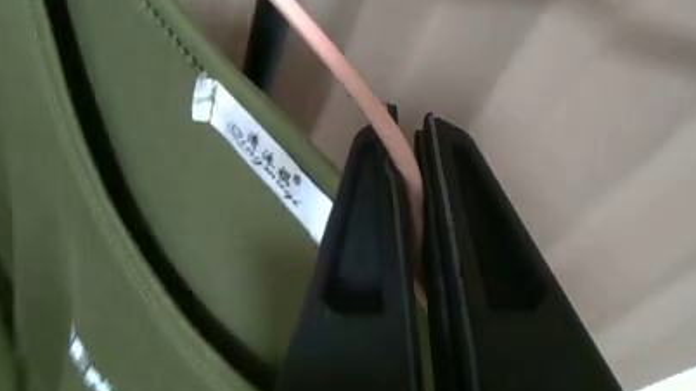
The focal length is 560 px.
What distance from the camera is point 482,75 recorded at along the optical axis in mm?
543

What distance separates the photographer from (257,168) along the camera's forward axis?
0.428ft

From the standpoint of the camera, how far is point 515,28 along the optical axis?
0.492 meters

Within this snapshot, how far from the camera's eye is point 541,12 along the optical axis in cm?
47.6

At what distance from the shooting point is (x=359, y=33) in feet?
1.647

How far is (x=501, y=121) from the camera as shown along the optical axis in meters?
0.601

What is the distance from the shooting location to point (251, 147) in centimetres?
12.9

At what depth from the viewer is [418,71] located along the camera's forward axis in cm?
54.2
